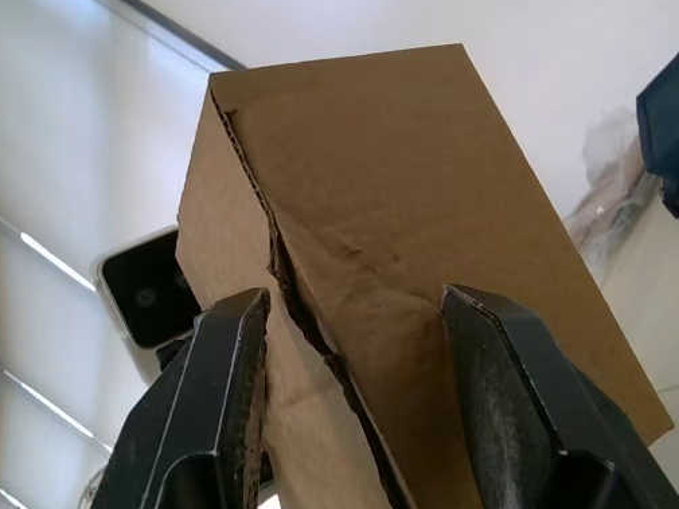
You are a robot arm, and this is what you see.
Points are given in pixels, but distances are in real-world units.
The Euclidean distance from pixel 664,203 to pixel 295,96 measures 45.0 cm.
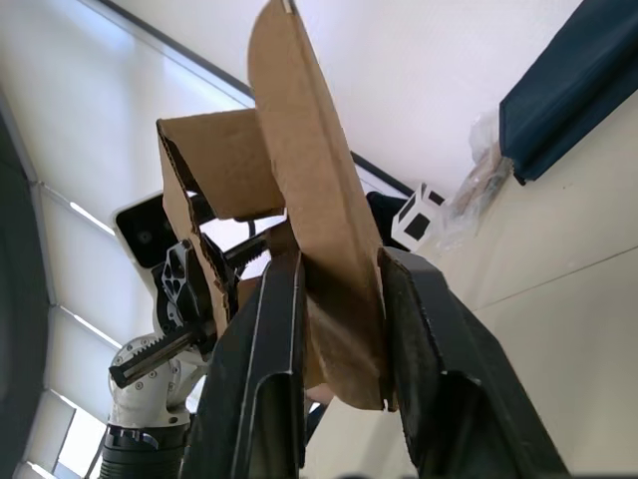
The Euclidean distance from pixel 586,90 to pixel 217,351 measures 44.6 cm.
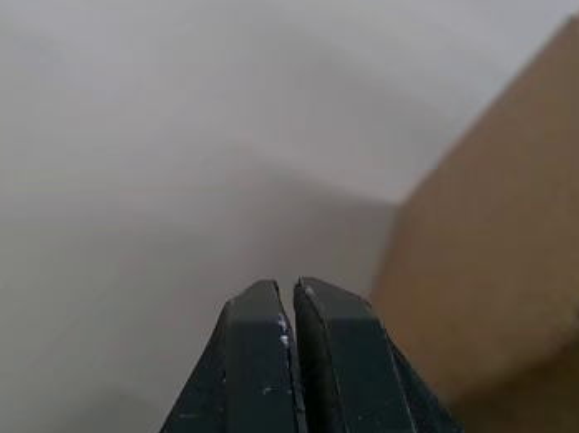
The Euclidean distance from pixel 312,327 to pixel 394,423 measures 1.7 cm.
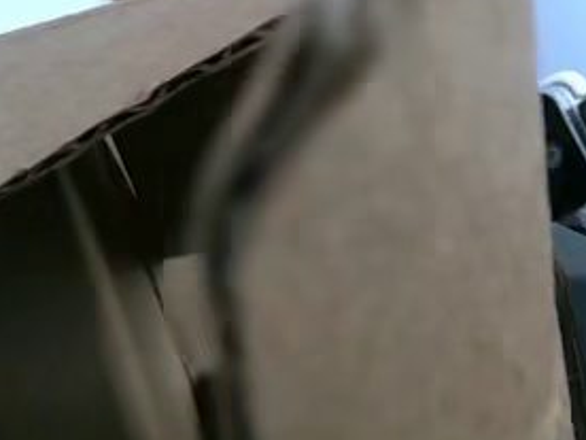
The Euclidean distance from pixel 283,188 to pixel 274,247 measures 0.5 cm.
